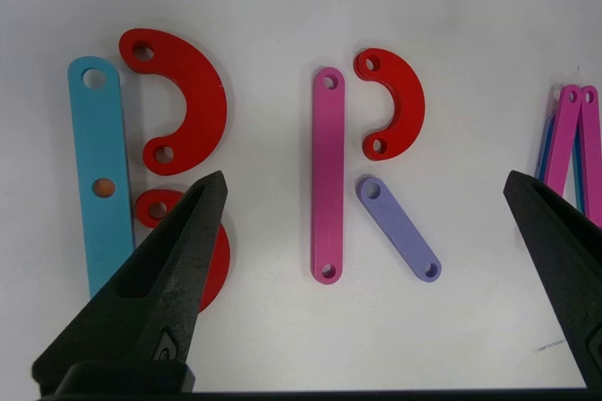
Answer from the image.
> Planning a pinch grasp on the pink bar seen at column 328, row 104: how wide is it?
19 mm.
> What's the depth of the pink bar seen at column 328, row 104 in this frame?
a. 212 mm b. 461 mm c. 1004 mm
a.
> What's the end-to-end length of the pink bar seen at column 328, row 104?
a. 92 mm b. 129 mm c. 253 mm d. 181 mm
b.
